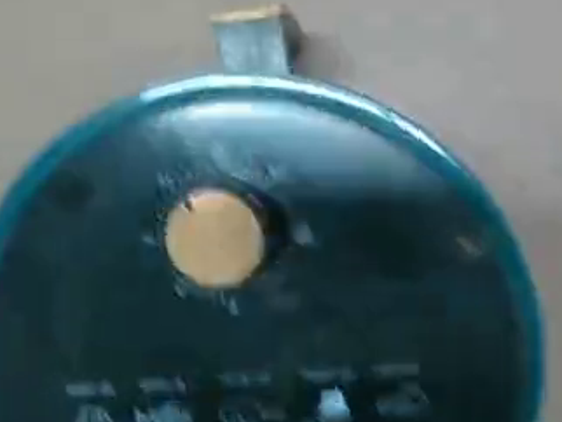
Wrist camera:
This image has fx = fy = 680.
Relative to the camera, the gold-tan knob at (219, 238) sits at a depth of 216 millimetres.
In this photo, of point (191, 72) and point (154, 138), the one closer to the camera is point (154, 138).
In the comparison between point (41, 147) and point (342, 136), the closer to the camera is point (342, 136).
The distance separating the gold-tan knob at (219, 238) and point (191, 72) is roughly 304 millimetres.
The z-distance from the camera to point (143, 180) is 238 millimetres.
